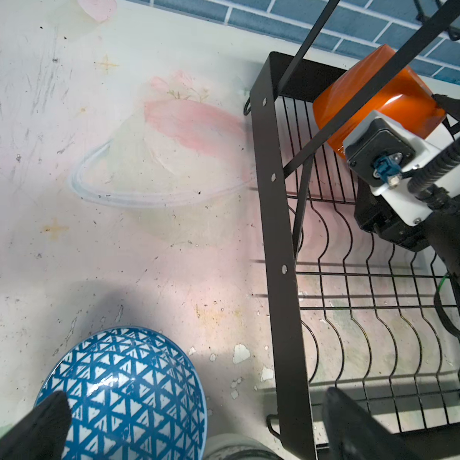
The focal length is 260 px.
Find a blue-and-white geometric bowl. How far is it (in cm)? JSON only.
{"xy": [127, 377], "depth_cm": 22.2}
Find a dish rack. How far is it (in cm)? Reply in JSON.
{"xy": [350, 299], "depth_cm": 32.1}
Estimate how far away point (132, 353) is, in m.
0.222
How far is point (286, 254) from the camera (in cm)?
24.8
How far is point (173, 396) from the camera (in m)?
0.217
